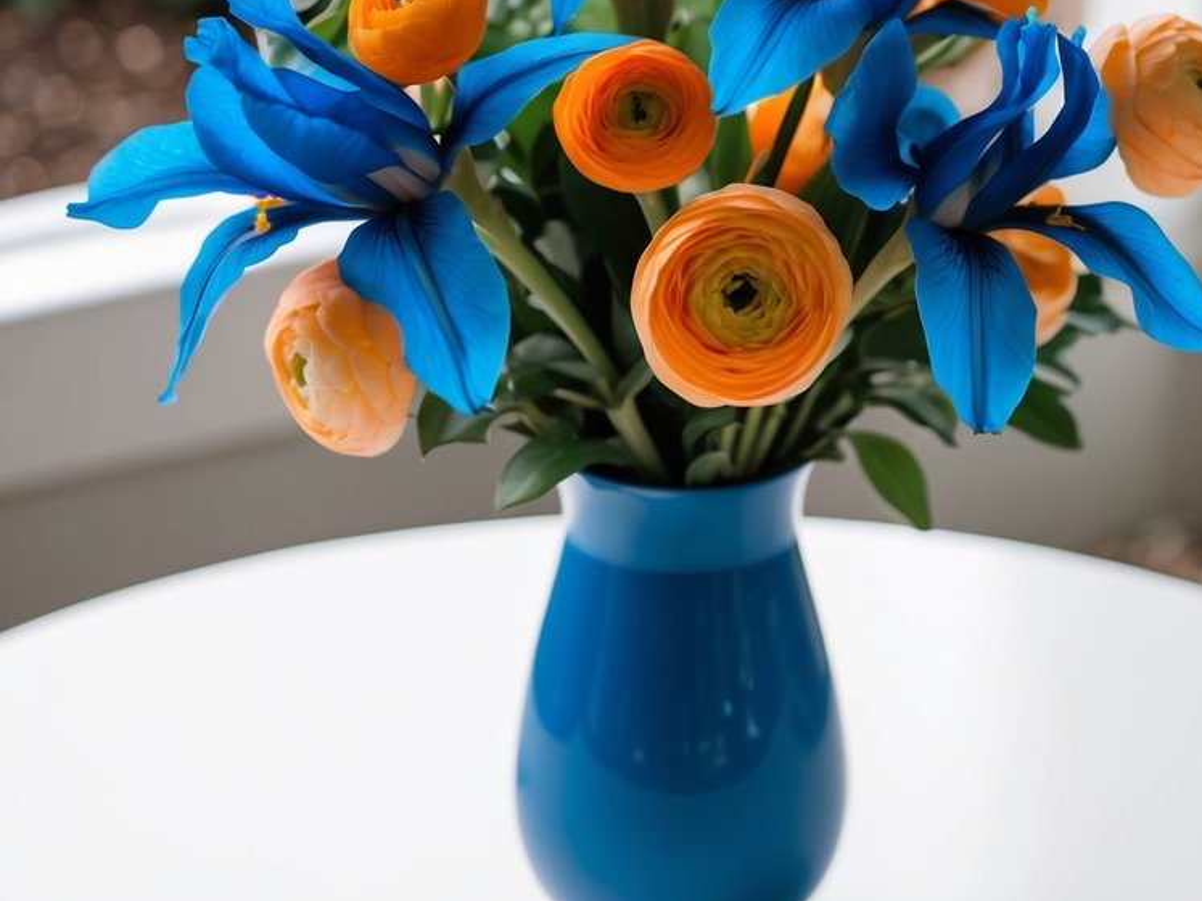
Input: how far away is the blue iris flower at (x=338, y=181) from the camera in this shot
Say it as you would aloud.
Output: one hundred ten centimetres
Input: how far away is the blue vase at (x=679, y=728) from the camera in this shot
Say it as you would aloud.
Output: one hundred twenty-seven centimetres
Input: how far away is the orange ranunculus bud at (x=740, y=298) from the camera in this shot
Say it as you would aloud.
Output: one hundred thirteen centimetres
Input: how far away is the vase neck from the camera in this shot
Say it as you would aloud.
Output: one hundred twenty-six centimetres
